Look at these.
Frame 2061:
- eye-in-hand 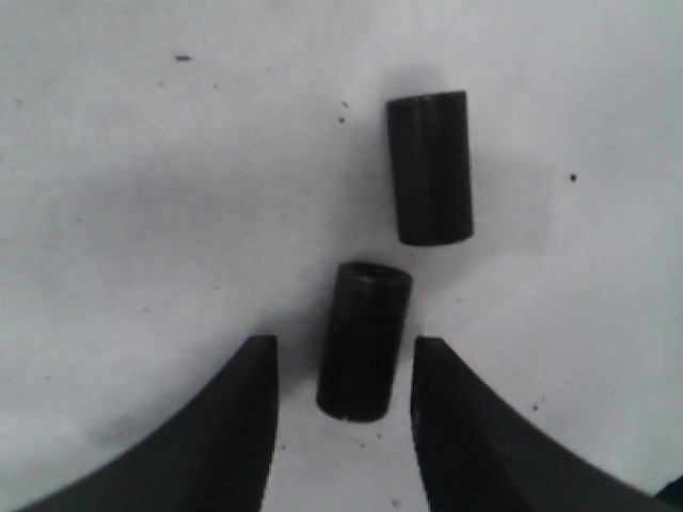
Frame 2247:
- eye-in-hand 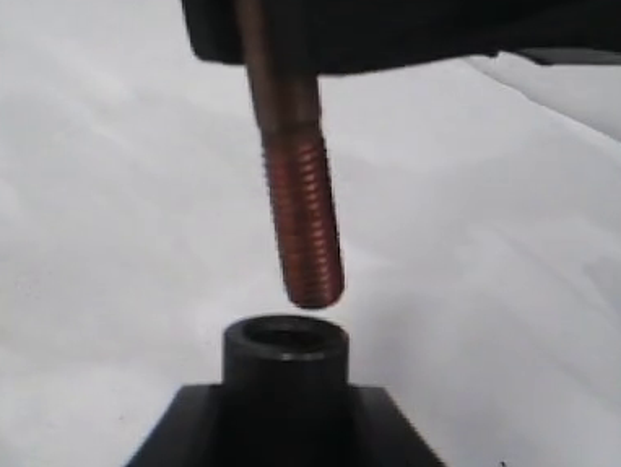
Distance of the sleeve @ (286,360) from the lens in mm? 104
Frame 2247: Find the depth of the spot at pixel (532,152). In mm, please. 566
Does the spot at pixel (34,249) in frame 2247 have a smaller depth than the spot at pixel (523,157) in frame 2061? No
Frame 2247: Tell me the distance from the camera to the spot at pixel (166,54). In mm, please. 461
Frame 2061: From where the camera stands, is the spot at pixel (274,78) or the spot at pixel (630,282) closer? spot at pixel (274,78)
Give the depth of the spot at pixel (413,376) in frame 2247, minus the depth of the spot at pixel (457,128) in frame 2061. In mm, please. 206
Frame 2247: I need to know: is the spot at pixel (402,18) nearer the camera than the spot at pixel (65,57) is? Yes
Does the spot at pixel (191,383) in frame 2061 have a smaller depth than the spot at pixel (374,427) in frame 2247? No
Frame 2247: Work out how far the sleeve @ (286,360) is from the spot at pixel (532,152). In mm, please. 493
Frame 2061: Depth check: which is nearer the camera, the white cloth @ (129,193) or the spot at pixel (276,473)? white cloth @ (129,193)
